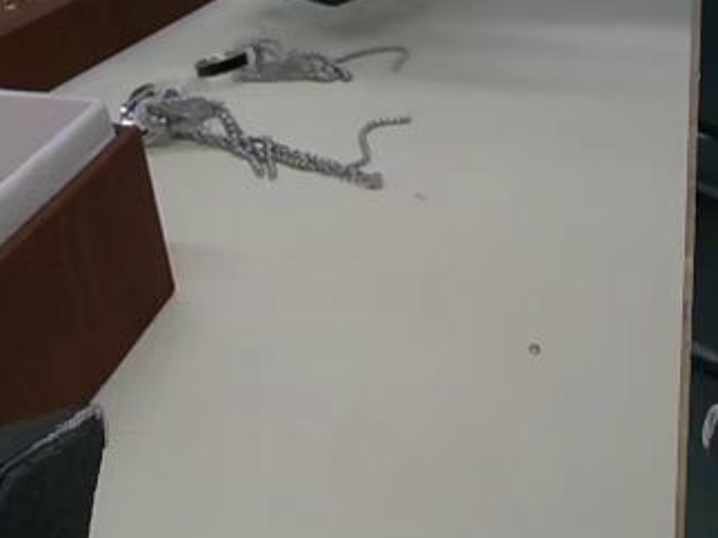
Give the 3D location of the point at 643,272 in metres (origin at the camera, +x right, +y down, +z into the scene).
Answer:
(0.076, 0.001, 0.238)

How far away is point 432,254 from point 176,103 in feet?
0.376

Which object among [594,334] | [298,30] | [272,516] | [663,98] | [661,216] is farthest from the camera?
[298,30]

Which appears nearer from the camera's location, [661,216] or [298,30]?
[661,216]

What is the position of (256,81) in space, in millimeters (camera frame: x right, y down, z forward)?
(-41, -74, 355)

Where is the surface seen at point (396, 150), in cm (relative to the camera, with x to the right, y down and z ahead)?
(1.3, -4.0, 30.3)

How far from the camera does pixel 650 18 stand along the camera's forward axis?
14.89 inches

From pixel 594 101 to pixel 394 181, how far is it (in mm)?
87

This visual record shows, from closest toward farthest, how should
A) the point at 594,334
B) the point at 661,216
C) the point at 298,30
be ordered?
the point at 594,334
the point at 661,216
the point at 298,30

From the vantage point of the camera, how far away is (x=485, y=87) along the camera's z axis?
0.337 m

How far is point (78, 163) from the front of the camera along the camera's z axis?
0.657ft

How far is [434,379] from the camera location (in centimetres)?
21.0

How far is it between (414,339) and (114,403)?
0.076 meters

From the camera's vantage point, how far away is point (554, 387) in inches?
8.10

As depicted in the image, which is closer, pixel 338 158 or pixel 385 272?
pixel 385 272

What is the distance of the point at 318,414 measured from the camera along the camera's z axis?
0.664 feet

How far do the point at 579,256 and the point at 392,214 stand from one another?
5.8cm

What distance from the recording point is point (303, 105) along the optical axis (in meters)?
0.335

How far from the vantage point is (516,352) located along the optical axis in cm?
21.6

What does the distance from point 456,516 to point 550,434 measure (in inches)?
1.24

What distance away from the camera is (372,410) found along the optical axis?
20.3cm

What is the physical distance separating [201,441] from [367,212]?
0.329 ft

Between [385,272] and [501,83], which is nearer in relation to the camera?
[385,272]
